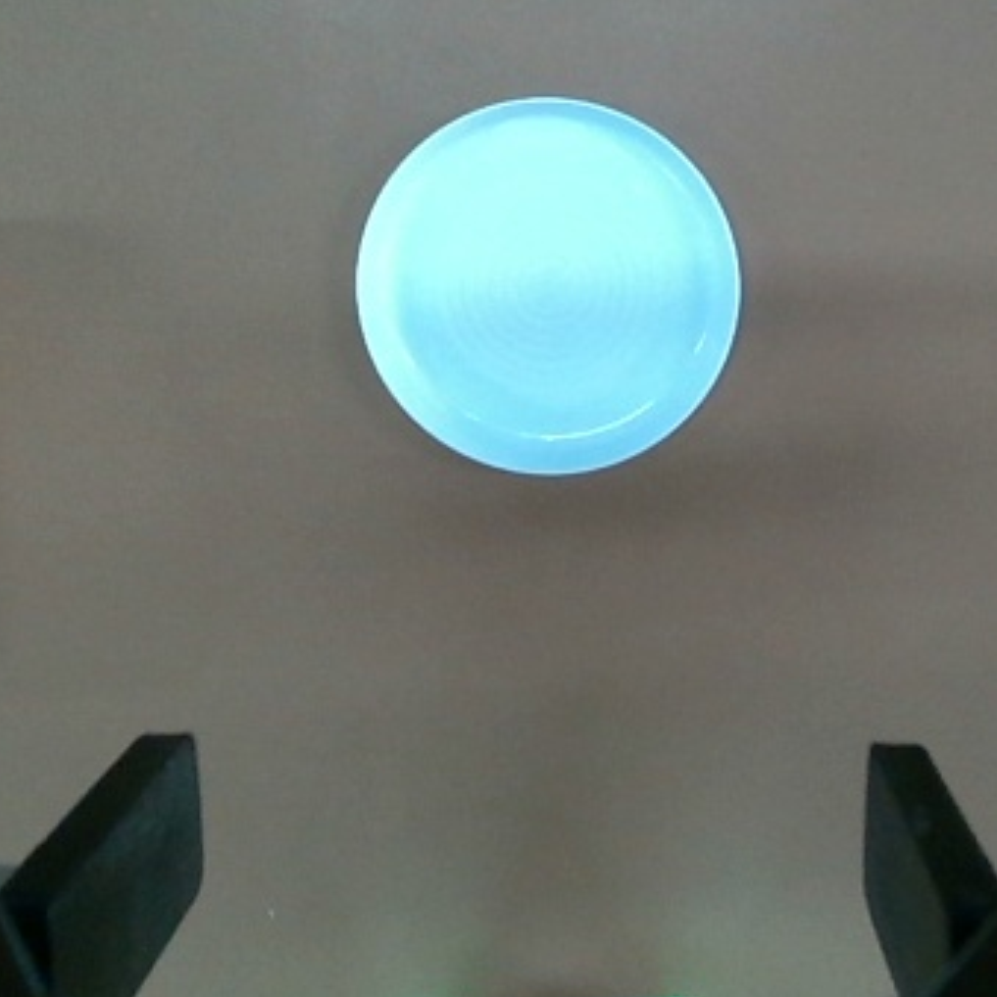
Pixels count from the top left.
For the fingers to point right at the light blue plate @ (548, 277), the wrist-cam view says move up.
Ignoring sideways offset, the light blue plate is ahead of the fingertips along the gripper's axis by 16.0 inches.
